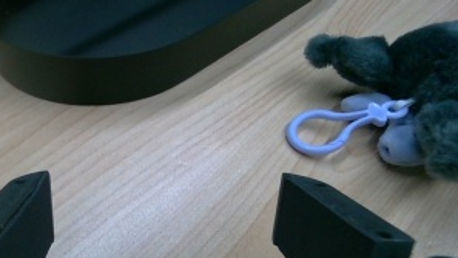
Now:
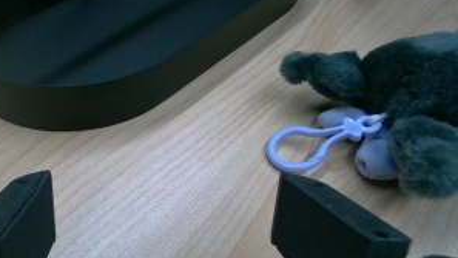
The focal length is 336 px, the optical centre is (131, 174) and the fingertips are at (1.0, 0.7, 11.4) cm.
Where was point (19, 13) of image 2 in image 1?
out of view
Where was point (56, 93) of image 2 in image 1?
[76, 66]
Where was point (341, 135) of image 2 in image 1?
[365, 119]
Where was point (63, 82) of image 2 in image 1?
[85, 54]
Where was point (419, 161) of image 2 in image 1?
[449, 142]
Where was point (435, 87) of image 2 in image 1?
out of view
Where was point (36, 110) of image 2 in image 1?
[55, 83]
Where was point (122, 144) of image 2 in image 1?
[141, 120]
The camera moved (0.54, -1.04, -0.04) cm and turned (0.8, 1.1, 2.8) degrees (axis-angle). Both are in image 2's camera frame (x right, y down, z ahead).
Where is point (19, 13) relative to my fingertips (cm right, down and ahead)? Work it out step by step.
In image 1: out of view, so can't triangulate
Estimated depth: about 25.6 cm
Right of the camera = (x - centre x) * depth / focal length = (19 - 131) * 25.6 / 336 = -8.5 cm
Down from the camera = (y - centre y) * depth / focal length = (13 - 174) * 25.6 / 336 = -12.3 cm
Offset = (right, down, depth) - fingertips = (-8.5, -12.3, 25.6) - (1.0, 0.7, 11.4) = (-9.5, -13.0, 14.2) cm
If I closed now, would that point be between the fingertips? no
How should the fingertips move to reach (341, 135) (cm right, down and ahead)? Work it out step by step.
In image 1: (365, 119)
Lens distortion: small
With the camera's turn undone = (365, 119) rotated by (-0.8, -1.1, -2.8) degrees = (352, 113)
Parallax in y = 113 - 135 = -22 px
Pixels from centre = 113 - 174 = -61 px
Depth = (focal length * move down - pixels from centre * move ahead) / parallax = (336 * (-1.04) - (-61) * (-0.04)) / (-22) = (-349.44 - 2.44) / (-22) = -351.88 / (-22) = 16.0 cm
Right of the camera = (x - centre x) * depth / focal length = (341 - 131) * 16.0 / 336 = 10.0 cm
Down from the camera = (y - centre y) * depth / focal length = (135 - 174) * 16.0 / 336 = -1.9 cm
Offset = (right, down, depth) - fingertips = (10.0, -1.9, 16.0) - (1.0, 0.7, 11.4) = (9.0, -2.6, 4.6) cm
If I closed now, would that point be between the fingertips? no
